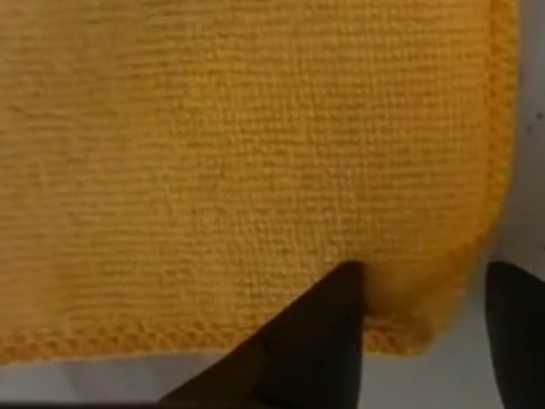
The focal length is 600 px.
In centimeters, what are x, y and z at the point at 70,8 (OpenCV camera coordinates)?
(-3.3, -3.2, 10.4)

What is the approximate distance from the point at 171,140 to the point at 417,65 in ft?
0.143

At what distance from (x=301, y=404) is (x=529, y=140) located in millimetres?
63

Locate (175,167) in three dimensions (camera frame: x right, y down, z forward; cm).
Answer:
(-1.6, -0.6, 10.7)

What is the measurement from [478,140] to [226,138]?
4.2 centimetres

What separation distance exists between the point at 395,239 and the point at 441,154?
0.66 inches

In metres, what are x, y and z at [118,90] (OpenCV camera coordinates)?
(-0.025, -0.019, 0.106)

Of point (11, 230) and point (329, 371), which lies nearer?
point (329, 371)

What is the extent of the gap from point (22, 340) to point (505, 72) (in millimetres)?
101

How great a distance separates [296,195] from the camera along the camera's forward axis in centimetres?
10.4

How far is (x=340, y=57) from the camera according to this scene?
0.096 meters

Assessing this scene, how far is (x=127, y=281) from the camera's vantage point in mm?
114

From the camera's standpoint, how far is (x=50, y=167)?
112mm

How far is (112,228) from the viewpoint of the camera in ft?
0.369

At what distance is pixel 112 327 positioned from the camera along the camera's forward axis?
11.7cm

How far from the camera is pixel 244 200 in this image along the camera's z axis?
0.106 m

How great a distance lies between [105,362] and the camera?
4.88 inches

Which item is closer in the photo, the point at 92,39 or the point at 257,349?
the point at 257,349

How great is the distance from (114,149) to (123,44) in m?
0.018

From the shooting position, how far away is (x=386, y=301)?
0.105 m

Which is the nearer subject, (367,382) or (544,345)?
(544,345)

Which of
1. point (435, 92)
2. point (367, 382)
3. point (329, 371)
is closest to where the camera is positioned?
point (329, 371)

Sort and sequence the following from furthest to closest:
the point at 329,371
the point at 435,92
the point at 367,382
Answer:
the point at 367,382, the point at 435,92, the point at 329,371
